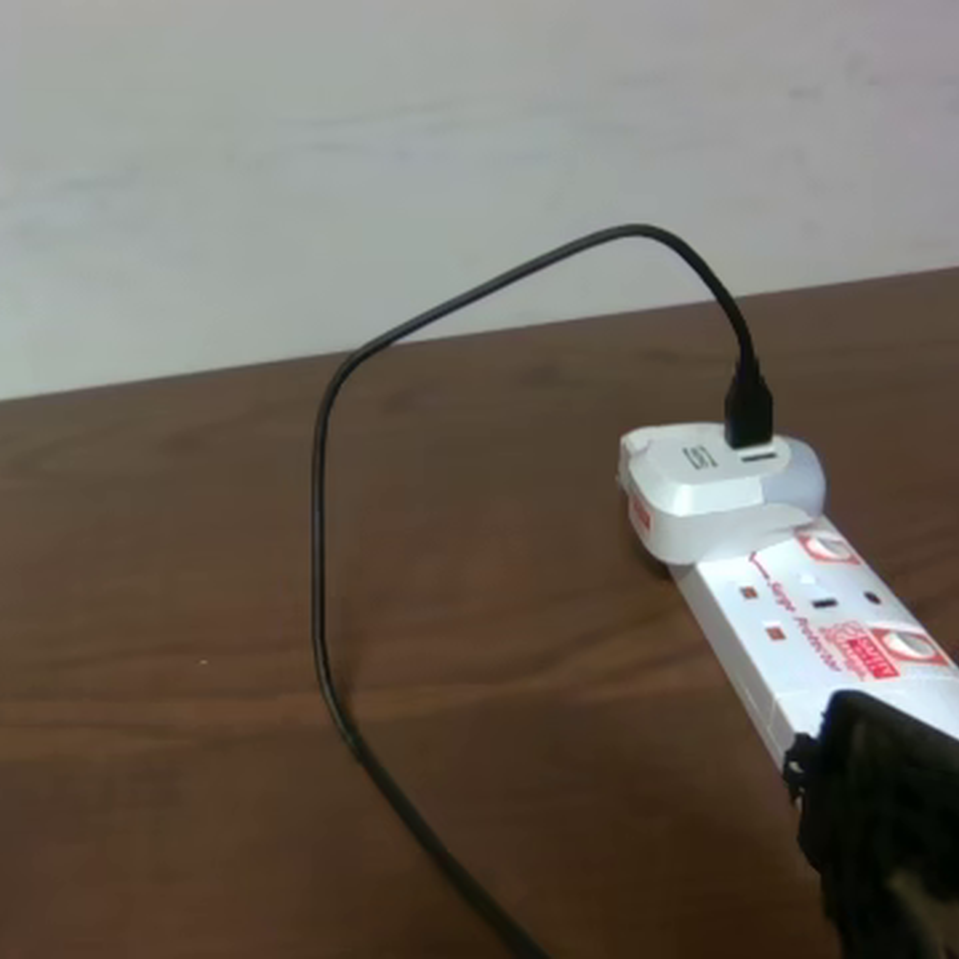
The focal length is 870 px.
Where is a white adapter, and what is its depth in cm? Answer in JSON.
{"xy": [816, 635], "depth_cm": 28.7}
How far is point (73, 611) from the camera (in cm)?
40.2
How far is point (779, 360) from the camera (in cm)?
50.6
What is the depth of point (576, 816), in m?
0.271
